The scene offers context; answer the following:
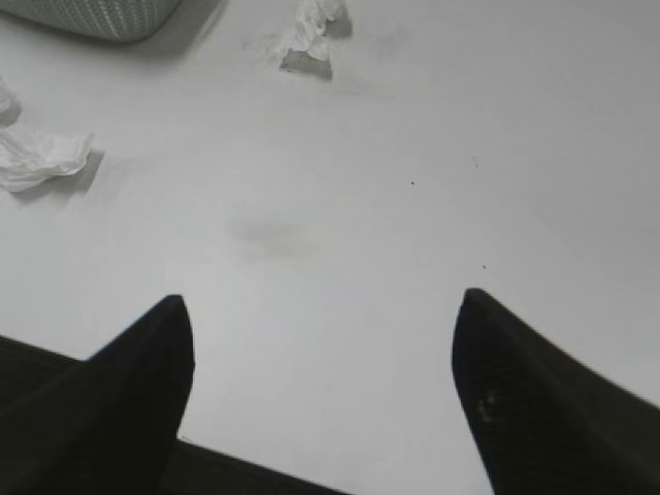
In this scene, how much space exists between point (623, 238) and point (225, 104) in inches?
12.49

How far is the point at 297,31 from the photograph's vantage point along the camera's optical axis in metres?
0.43

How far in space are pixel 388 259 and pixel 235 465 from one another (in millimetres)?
159

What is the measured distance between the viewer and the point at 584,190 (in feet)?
1.26

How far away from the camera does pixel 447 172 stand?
387mm

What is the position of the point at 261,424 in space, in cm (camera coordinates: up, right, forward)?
(-11.4, -4.1, 29.5)

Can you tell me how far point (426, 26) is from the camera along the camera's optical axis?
18.26 inches

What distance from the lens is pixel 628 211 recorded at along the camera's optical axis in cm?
37.7

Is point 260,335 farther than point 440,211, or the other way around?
point 440,211

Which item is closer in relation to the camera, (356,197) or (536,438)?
(536,438)

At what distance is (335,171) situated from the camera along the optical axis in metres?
0.38

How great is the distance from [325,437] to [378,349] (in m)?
0.06

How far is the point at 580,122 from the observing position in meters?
0.42

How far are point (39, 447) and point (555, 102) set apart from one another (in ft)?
1.46

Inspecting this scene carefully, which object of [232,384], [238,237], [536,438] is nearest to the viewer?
[536,438]

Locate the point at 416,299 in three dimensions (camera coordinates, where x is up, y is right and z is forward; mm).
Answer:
(-47, 56, 337)

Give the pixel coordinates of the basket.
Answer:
(98, 15)

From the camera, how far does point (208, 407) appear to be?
0.30 metres
